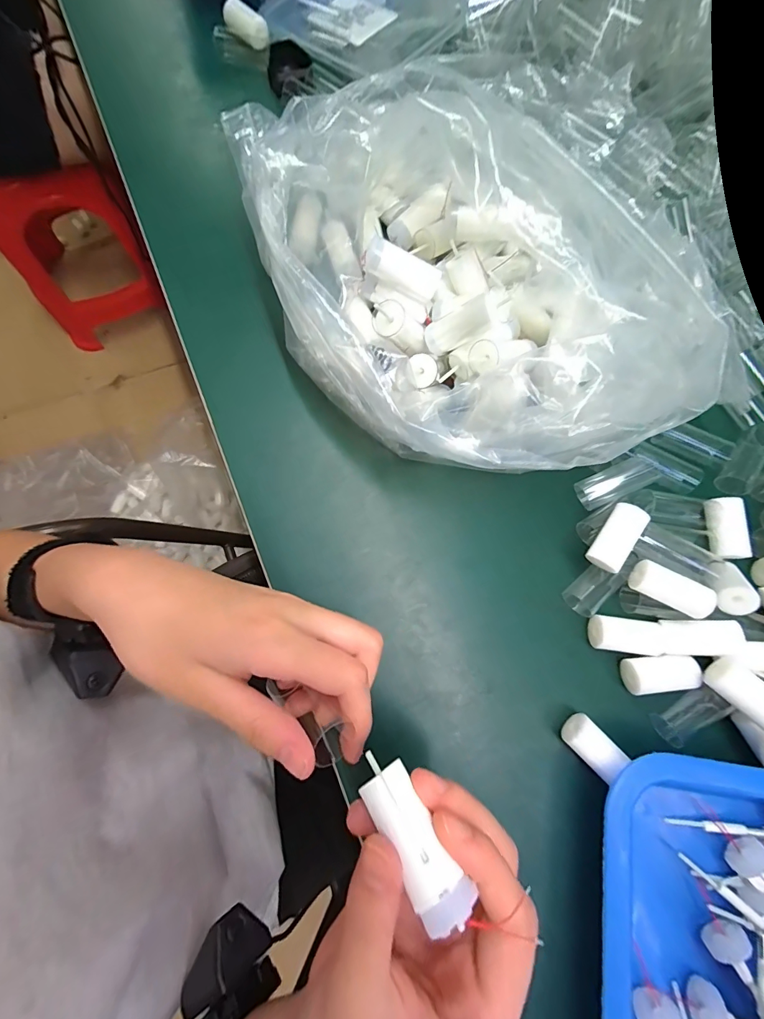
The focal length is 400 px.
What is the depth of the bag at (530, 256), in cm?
25.5
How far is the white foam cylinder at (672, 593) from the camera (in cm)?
24.6
